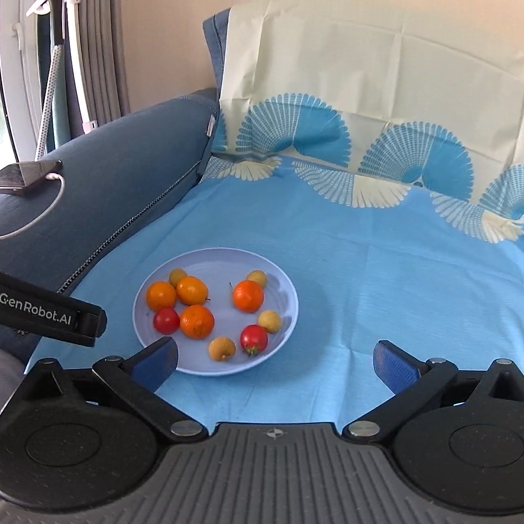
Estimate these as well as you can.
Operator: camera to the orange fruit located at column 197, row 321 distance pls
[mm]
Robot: About 316mm from the camera.
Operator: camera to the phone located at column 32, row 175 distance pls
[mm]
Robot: About 288mm from the camera.
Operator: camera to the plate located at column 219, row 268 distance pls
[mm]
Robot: About 408mm from the camera.
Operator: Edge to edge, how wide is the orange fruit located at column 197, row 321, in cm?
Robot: 3.8cm or so.
